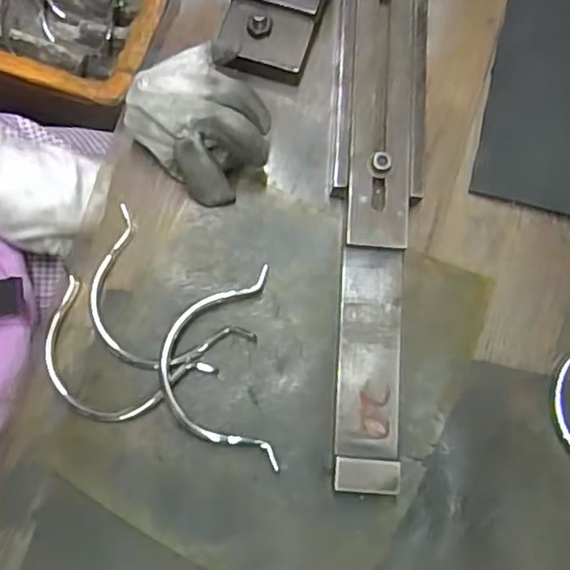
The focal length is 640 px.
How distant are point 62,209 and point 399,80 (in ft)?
0.818

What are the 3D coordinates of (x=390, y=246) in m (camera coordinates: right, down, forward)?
(0.067, -0.025, 0.410)

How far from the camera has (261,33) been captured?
1.402 feet

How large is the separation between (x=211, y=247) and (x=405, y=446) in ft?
0.585

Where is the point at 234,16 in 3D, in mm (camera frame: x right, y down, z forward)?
(-36, -187, 437)

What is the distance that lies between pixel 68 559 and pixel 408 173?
1.057 ft

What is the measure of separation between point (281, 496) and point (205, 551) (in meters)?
0.056

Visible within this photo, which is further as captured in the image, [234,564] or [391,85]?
[391,85]

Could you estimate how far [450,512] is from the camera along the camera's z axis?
39.3cm

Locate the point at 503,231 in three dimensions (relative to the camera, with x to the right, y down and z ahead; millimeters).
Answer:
(148, -37, 439)

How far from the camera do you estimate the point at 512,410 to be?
0.412 meters

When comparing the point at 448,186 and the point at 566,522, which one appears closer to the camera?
the point at 566,522

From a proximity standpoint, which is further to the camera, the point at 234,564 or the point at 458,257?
the point at 458,257

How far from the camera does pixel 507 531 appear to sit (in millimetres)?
392

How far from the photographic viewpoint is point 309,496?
15.47 inches

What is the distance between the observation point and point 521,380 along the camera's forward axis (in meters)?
0.417

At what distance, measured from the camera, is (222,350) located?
1.335 ft

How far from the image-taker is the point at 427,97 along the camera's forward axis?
0.445 metres

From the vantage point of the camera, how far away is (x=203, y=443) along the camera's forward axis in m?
0.396

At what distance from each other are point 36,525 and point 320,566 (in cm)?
17.6

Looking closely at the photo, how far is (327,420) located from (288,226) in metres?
0.129
